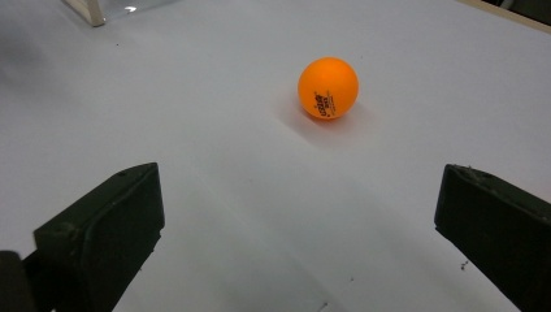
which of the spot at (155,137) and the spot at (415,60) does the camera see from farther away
Measured from the camera, the farther of the spot at (155,137) and the spot at (415,60) is the spot at (415,60).

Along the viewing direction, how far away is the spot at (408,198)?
In this image, the depth of the spot at (408,198) is roughly 168 millimeters.

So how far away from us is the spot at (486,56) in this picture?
Along the camera's viewing axis, the spot at (486,56) is 271 millimeters out.

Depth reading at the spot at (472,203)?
The estimated depth of the spot at (472,203) from the camera is 77 millimeters.

